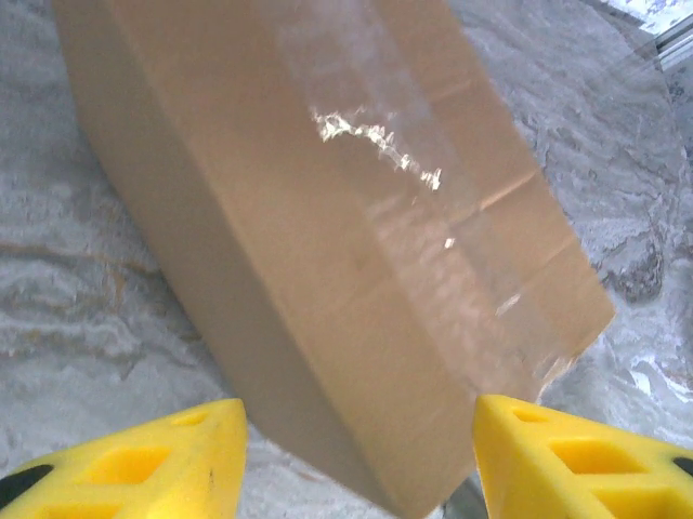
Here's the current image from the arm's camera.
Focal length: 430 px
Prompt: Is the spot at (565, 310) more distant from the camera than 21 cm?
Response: no

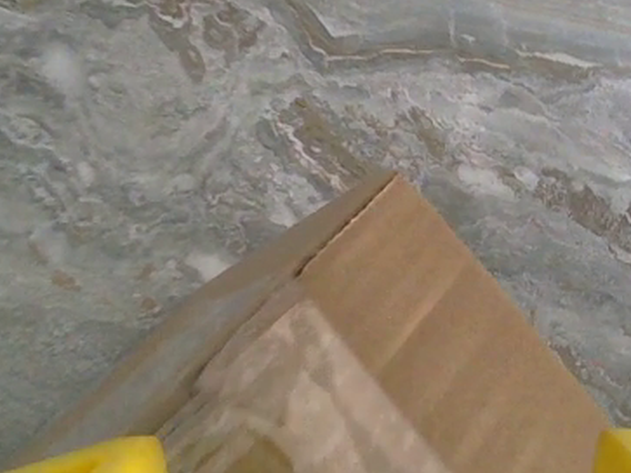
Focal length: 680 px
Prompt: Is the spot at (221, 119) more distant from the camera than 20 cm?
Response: yes

